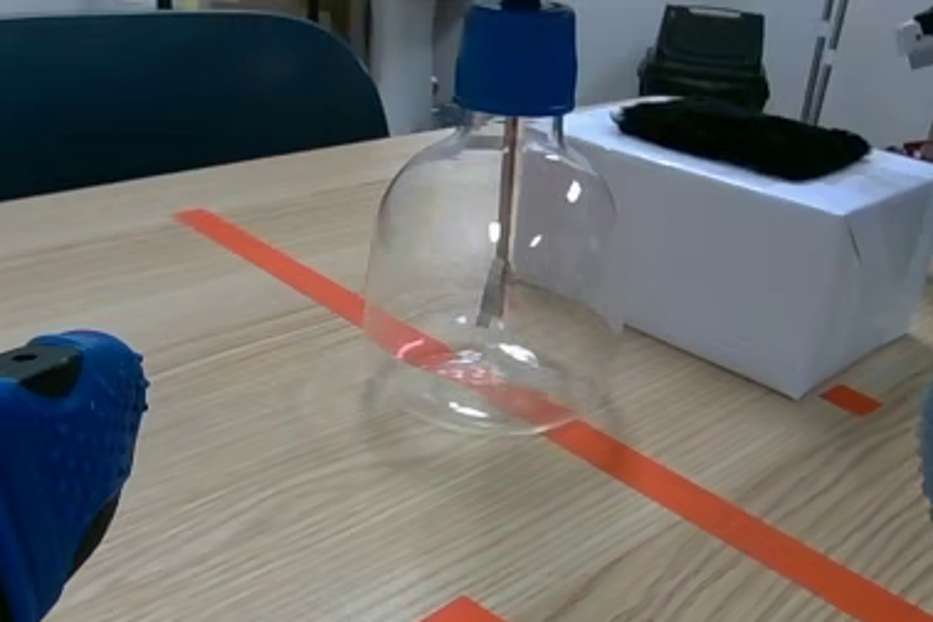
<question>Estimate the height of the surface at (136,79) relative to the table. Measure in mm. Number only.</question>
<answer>36</answer>
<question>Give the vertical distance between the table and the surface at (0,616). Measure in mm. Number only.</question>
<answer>114</answer>
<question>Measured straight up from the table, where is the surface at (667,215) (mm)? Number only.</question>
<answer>54</answer>
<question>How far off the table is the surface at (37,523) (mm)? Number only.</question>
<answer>121</answer>
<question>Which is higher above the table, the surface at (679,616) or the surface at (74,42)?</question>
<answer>surface at (74,42)</answer>
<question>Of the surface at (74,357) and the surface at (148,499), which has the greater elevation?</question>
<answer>surface at (74,357)</answer>
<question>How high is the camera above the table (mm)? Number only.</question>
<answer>182</answer>
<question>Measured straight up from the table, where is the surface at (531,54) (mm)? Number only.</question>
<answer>126</answer>
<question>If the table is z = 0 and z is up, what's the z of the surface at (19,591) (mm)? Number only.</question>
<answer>116</answer>
